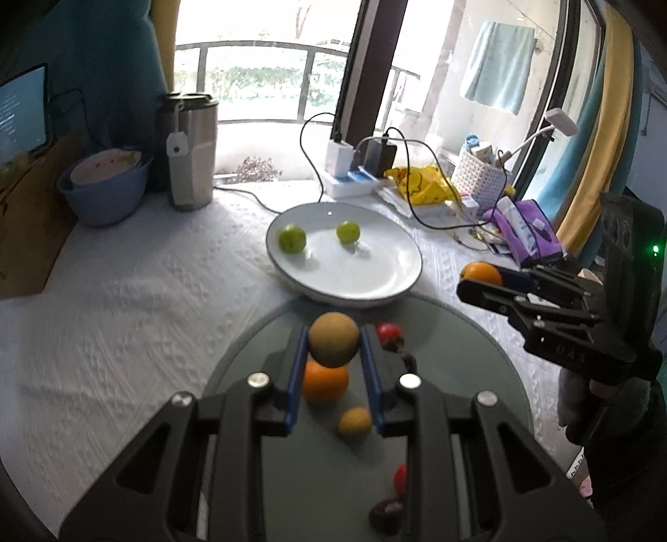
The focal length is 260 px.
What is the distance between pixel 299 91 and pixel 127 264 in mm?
1846

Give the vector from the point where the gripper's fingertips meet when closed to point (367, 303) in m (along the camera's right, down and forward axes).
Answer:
(0.033, -0.004, 0.097)

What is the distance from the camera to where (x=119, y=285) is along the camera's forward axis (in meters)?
0.205

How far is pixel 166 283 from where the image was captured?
227 millimetres

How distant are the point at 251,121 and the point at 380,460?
1880 mm

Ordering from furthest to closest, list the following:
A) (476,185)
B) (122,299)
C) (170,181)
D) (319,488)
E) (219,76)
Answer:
(219,76), (476,185), (170,181), (122,299), (319,488)

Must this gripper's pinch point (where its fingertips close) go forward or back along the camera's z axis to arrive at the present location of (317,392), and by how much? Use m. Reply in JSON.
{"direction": "forward", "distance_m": 0.030}

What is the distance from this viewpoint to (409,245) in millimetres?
305

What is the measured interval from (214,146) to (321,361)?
0.320 metres

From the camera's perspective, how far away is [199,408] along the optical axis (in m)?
0.066

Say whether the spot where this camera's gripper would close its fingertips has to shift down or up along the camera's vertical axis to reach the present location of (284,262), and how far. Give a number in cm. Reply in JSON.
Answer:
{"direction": "up", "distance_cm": 4.1}

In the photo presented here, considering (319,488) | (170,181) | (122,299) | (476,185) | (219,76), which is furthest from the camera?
(219,76)

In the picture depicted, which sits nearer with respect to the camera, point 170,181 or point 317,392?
point 317,392

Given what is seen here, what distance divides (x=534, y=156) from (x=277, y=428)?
1.177 meters

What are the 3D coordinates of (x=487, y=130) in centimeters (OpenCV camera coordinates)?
(120.2, -106.8, 148.2)

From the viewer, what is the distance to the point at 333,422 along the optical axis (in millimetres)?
167

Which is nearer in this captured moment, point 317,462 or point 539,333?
point 539,333

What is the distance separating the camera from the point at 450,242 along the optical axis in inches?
14.98

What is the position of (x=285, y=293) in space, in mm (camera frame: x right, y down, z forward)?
(-46, 25, 253)

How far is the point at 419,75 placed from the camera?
1647 mm

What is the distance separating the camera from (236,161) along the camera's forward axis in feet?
5.103

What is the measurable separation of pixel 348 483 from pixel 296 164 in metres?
1.853

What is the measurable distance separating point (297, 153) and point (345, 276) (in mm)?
1677

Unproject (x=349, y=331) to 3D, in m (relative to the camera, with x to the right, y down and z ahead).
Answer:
(0.008, 0.029, 0.115)

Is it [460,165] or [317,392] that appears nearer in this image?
[317,392]

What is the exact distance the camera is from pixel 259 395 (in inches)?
2.85

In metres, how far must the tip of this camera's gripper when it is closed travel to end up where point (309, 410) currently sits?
0.084
